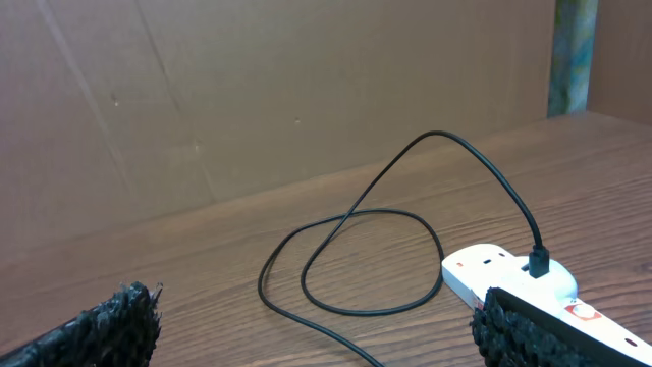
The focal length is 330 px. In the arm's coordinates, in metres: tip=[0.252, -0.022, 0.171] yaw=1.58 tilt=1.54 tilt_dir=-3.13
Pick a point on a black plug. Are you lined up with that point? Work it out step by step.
Black plug: at (540, 255)
Going straight down, the gripper lands: below the image
Gap right in the image ~ 0.134 m
Gap up in the image ~ 0.120 m
Image right, in the arm's axes = (cos(yaw), sin(yaw)) = (cos(1.58), sin(1.58)) = (-0.009, 1.000)
Image up, in the arm's axes = (-sin(yaw), cos(yaw)) = (-1.000, -0.009)
Move = gap right * image right + gap up * image up = 0.134 * (-0.009, 1.000) + 0.120 * (-1.000, -0.009) = (-0.121, 0.133) m
New position = tip + move = (0.252, -0.022) + (-0.121, 0.133) = (0.131, 0.111) m
Length of the move = sqrt((-0.121)**2 + 0.133**2) = 0.180 m
Lined up (within 0.02 m)? 0.180 >= 0.02, so no
